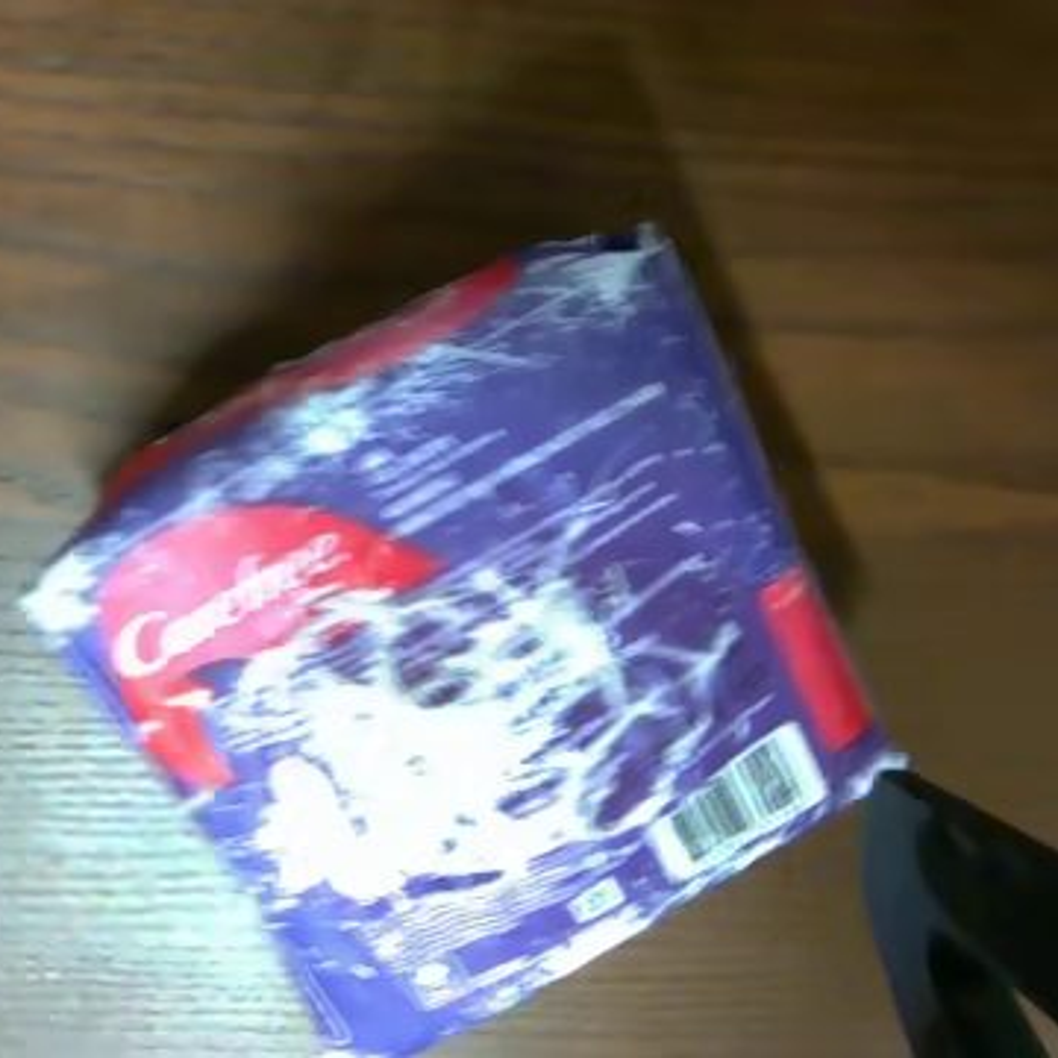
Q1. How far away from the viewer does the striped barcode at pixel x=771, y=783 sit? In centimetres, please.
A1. Roughly 16.8cm.

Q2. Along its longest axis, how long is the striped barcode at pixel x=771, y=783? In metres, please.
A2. Roughly 0.033m.

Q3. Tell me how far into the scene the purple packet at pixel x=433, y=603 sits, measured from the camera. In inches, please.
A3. Roughly 6.1in.

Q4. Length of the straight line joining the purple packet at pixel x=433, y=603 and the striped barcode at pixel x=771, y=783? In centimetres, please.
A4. Roughly 7.0cm.

